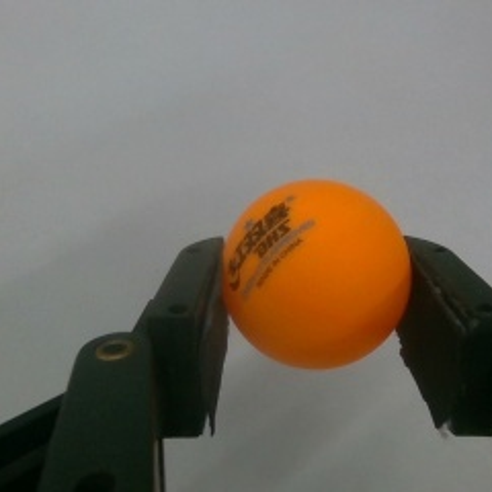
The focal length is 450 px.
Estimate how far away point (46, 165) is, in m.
0.187
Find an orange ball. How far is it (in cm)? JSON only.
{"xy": [314, 249], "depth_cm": 7.3}
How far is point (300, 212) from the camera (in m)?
0.077
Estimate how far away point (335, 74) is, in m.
0.243
